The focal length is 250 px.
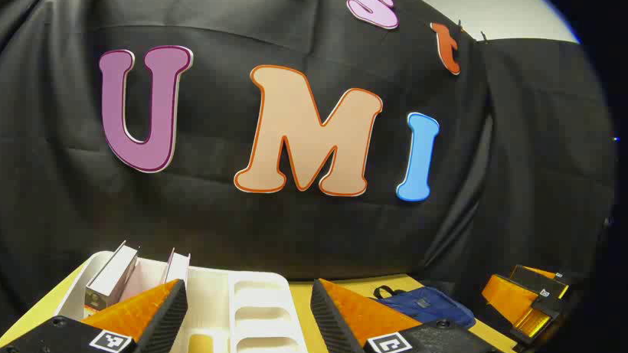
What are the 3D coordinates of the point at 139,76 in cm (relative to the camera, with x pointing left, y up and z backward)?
(34.8, 24.6, -37.7)

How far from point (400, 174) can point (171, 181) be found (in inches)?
22.91

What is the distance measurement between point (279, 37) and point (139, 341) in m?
0.590

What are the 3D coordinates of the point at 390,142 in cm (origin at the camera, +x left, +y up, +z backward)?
(-20.2, 9.8, -61.5)

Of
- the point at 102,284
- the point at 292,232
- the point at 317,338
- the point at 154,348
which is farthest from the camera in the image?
the point at 292,232

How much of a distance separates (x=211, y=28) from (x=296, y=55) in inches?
7.86

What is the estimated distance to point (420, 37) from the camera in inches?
23.83

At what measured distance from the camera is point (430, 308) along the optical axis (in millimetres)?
501

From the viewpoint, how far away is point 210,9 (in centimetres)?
39.5

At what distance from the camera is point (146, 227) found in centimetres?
46.7

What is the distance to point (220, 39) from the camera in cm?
42.3

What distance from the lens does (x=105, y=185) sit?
1.336 feet

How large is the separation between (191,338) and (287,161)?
1.536 feet

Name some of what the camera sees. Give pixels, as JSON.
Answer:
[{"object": "bookshelf", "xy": [260, 335]}]

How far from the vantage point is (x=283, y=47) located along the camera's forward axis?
1.551 ft

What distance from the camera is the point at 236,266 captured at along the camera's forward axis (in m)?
0.570

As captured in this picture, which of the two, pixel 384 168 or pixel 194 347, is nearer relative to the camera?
pixel 194 347

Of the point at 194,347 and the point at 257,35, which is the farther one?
the point at 257,35
